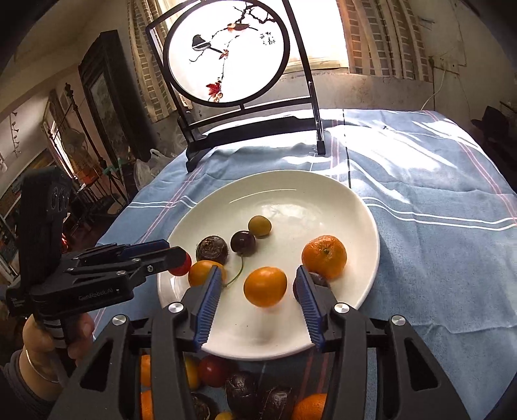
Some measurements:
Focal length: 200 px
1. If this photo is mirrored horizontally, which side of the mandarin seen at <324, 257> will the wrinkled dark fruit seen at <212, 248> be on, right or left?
right
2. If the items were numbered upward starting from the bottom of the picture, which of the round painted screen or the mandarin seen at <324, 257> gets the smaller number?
the mandarin
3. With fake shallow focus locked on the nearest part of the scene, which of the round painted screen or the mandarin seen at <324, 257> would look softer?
the round painted screen
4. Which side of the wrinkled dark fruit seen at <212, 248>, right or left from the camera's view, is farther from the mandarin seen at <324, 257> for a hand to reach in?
left
